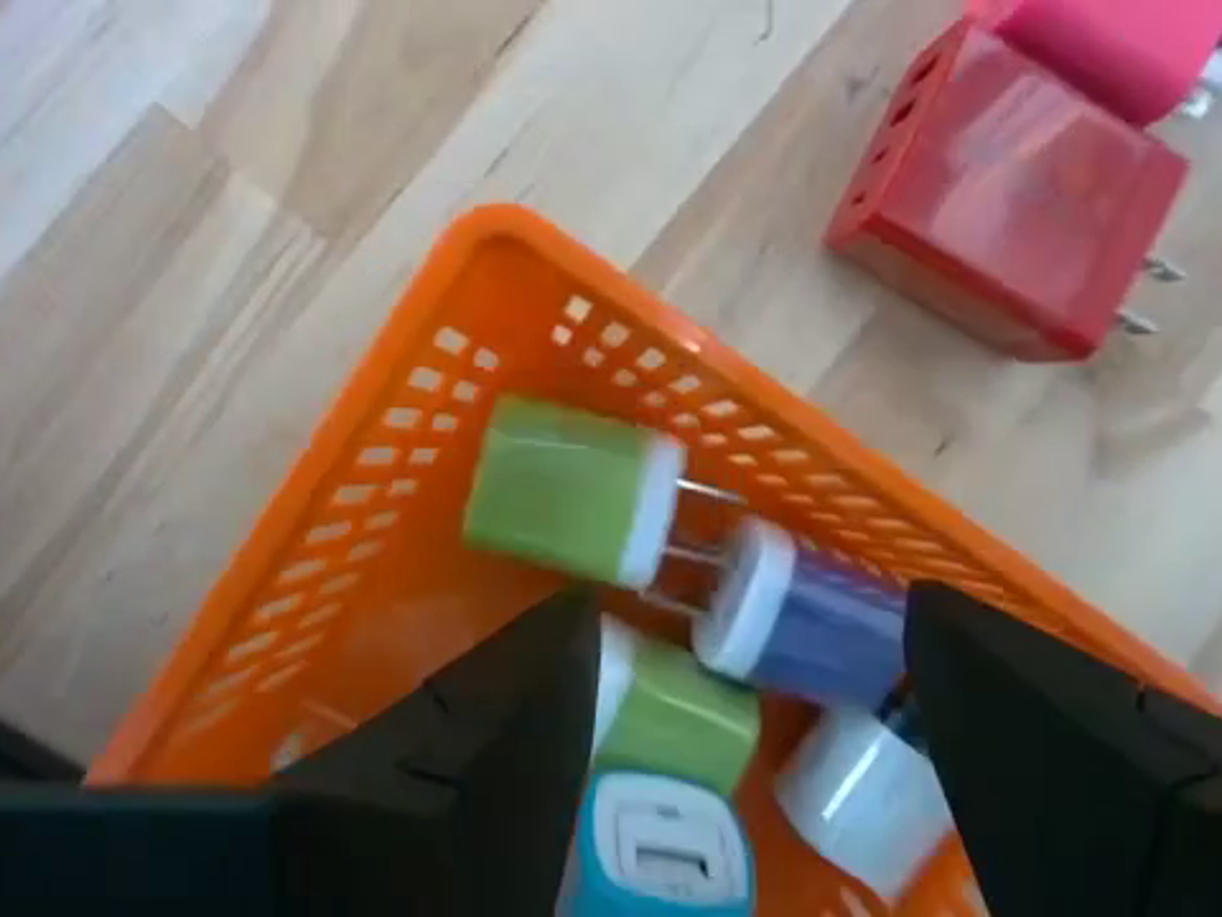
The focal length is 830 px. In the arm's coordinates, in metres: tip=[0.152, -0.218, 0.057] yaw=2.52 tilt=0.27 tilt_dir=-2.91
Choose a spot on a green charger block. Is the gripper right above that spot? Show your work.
Green charger block: pixel (571, 500)
Spot straight below the gripper: (677, 510)
Error right in the image ~ -0.023 m
Error up in the image ~ 0.007 m
Image right, in the arm's axes = (cos(yaw), sin(yaw)) = (cos(2.52), sin(2.52)) = (-0.813, 0.582)
Image up, in the arm's axes = (-sin(yaw), cos(yaw)) = (-0.582, -0.813)
Move = error right * image right + error up * image up = -0.023 * (-0.813, 0.582) + 0.007 * (-0.582, -0.813) = (0.015, -0.019) m
Goal = tip + move = (0.152, -0.218) + (0.015, -0.019) = (0.167, -0.237) m
Distance to move = sqrt(0.015**2 + (-0.019)**2) = 0.024 m
Lined up (within 0.02 m)? 0.024 >= 0.02, so no
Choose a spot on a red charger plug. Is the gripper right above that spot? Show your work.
Red charger plug: pixel (1009, 199)
Spot straight below the gripper: (677, 510)
Error right in the image ~ 0.059 m
Error up in the image ~ 0.062 m
Image right, in the arm's axes = (cos(yaw), sin(yaw)) = (cos(2.52), sin(2.52)) = (-0.813, 0.582)
Image up, in the arm's axes = (-sin(yaw), cos(yaw)) = (-0.582, -0.813)
Move = error right * image right + error up * image up = 0.059 * (-0.813, 0.582) + 0.062 * (-0.582, -0.813) = (-0.084, -0.016) m
Goal = tip + move = (0.152, -0.218) + (-0.084, -0.016) = (0.068, -0.234) m
Distance to move = sqrt((-0.084)**2 + (-0.016)**2) = 0.086 m
Lined up (within 0.02 m)? 0.086 >= 0.02, so no
